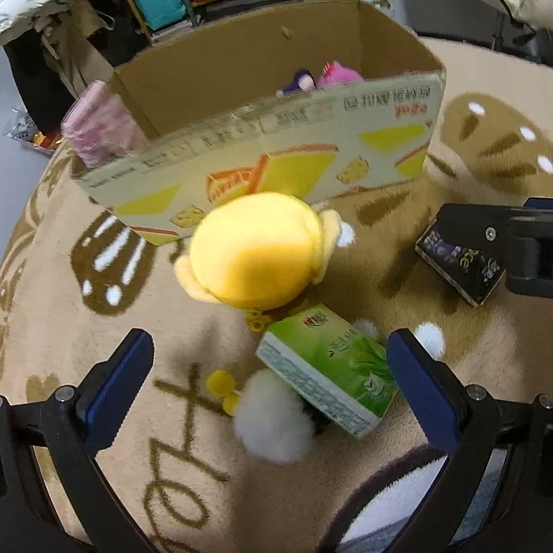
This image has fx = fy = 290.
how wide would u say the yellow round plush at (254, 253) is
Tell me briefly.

Approximately 0.085 m.

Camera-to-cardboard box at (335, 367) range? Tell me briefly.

The camera is 0.127 m from the cardboard box at (335, 367).

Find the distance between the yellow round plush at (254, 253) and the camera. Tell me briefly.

Somewhere near 0.173 m.

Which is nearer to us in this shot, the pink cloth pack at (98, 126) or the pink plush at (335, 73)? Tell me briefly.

The pink cloth pack is closest.

